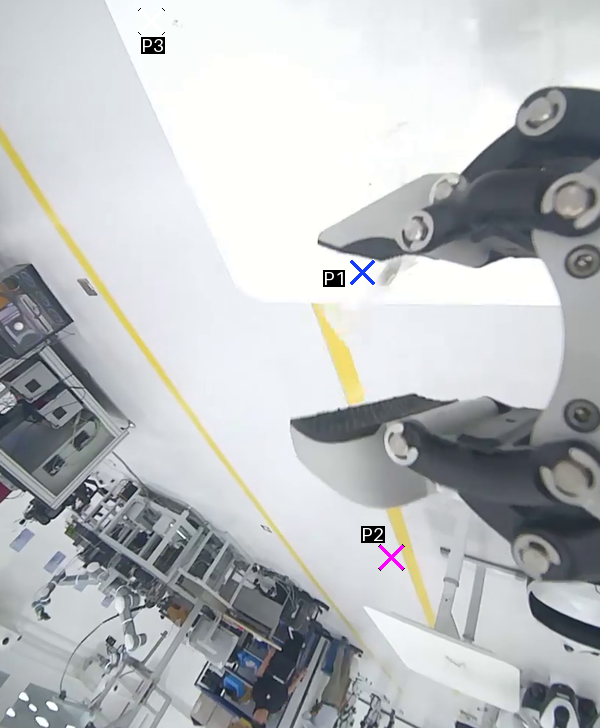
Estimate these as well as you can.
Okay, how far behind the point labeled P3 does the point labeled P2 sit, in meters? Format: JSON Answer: {"answer_m": 2.31}
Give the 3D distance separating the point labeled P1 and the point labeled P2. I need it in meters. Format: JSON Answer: {"answer_m": 2.76}
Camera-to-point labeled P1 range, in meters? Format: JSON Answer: {"answer_m": 0.46}
